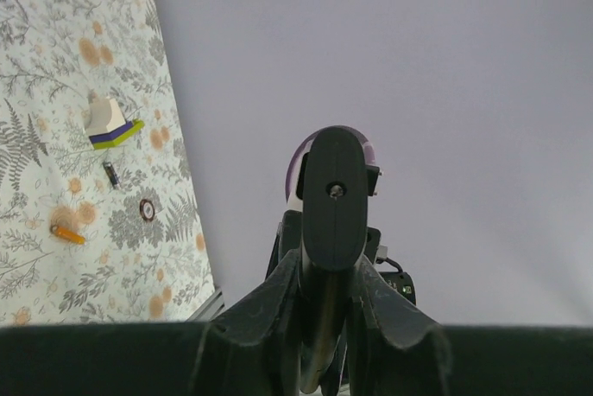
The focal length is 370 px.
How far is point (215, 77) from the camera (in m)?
0.805
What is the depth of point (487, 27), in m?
0.754
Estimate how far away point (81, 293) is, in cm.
46.5
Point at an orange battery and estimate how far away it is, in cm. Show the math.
Pixel: (63, 233)
Edges: (50, 228), (84, 241)
Size in the image = sqrt((84 - 50)^2 + (241 - 228)^2) = 36 px
Real size: about 4.1 cm
Depth = focal length * real size / size in the image = 370 * 4.1 / 36 = 42.1 cm
